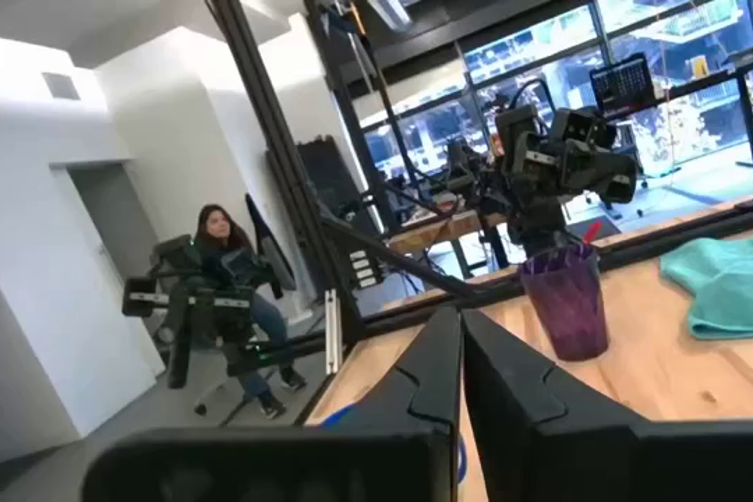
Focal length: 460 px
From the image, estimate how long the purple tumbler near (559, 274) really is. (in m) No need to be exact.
Roughly 0.13 m
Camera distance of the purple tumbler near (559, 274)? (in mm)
Roughly 480 mm
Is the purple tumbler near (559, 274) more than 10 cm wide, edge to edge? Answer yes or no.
No
